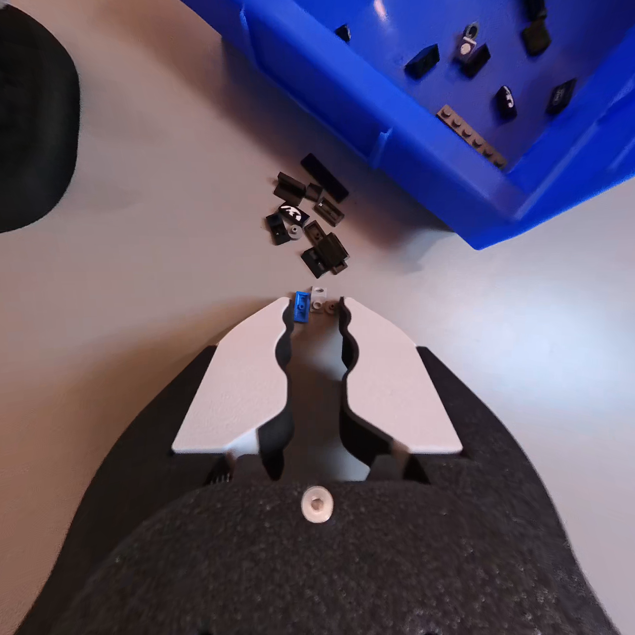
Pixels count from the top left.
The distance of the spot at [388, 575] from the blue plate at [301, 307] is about 11.5 centimeters.
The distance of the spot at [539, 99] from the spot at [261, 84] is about 16.3 centimeters.
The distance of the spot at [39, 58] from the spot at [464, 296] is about 25.9 centimeters.
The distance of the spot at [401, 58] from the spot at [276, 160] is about 9.6 centimeters.
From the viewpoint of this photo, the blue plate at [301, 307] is 14.5 centimeters away.
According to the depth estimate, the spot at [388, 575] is 4.1 centimeters from the camera.
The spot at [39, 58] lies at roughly 13.9 centimeters from the camera.
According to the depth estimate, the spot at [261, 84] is 15.7 centimeters from the camera.
